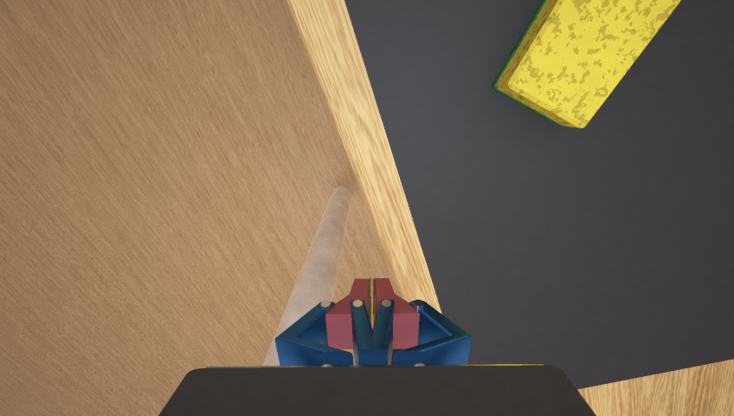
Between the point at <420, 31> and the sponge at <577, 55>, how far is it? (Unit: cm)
approximately 8.8 centimetres
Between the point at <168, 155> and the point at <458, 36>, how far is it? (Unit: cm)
approximately 134.2 centimetres
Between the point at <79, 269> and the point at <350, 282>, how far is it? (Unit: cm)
approximately 141.0 centimetres
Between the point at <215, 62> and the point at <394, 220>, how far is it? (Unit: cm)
approximately 113.5 centimetres
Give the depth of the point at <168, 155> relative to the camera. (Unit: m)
approximately 1.142 metres
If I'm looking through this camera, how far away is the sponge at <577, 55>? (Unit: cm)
approximately 14.5 centimetres
